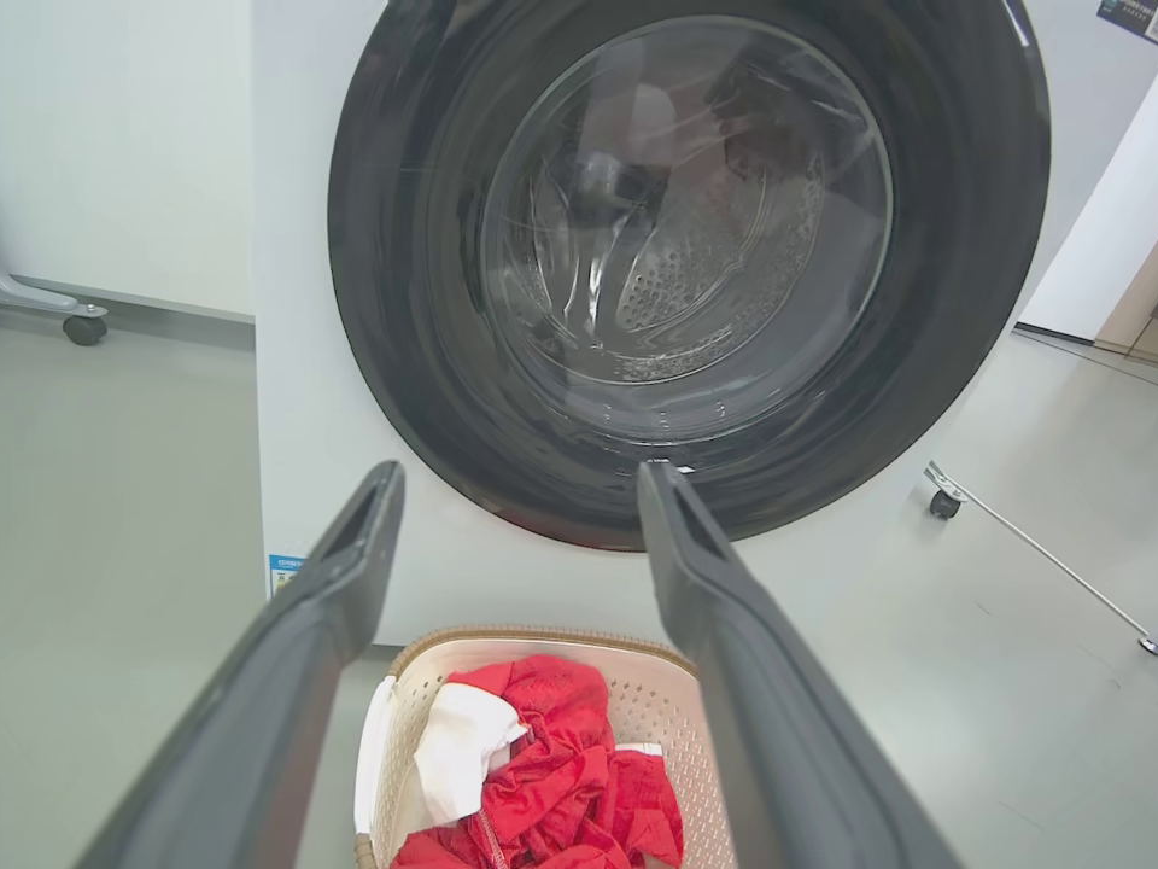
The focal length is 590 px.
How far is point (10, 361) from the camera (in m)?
1.043
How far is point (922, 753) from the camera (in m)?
0.741
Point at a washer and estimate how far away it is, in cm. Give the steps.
Pixel: (647, 221)
Edge pixels: (257, 321), (1011, 321)
Size in the image = 1011 - 257 = 754 px
Real size ≈ 58.2 cm
Depth = focal length × real size / size in the image = 590 × 58.2 / 754 = 45.5 cm
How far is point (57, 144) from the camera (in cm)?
102.7
